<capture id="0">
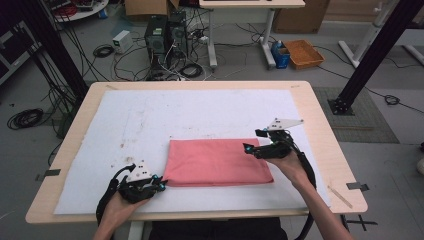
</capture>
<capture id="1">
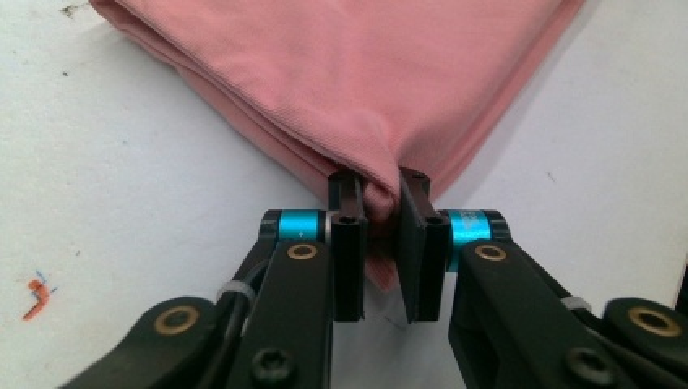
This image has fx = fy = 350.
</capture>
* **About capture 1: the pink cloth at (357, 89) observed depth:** 116 millimeters.
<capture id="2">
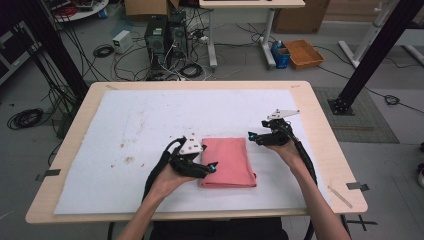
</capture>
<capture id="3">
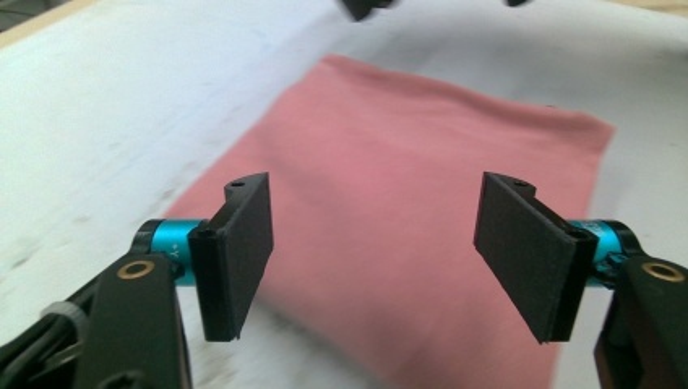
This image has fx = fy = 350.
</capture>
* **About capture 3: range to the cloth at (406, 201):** 191 millimeters.
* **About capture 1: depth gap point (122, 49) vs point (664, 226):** 36 millimeters.
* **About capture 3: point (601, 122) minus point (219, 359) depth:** 77 millimeters.
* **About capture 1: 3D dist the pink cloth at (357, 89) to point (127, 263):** 90 millimeters.
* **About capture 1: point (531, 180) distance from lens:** 124 millimeters.
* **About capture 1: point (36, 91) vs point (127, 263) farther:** Point (36, 91).
